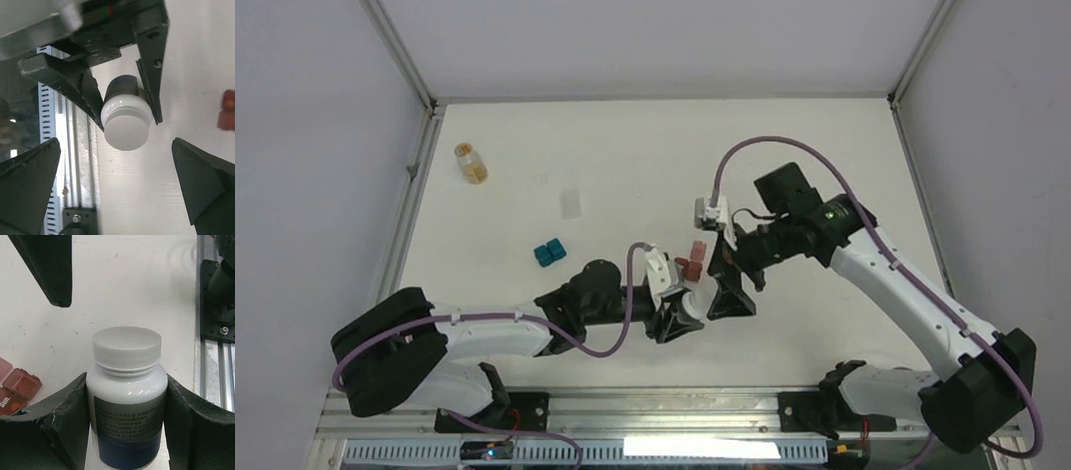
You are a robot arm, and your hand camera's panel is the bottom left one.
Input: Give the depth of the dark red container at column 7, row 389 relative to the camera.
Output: The depth is 9.2 inches.
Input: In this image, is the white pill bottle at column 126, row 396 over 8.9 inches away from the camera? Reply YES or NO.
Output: NO
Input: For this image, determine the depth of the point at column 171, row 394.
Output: It's about 4.2 inches away.
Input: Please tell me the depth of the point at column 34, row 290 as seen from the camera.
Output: Around 13.3 inches.
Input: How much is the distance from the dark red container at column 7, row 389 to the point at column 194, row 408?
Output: Somewhere around 8.9 inches.
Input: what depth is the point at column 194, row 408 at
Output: Around 3.1 inches.
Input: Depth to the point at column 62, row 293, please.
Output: Roughly 4.2 inches from the viewpoint.
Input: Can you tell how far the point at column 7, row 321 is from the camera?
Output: Somewhere near 12.0 inches.
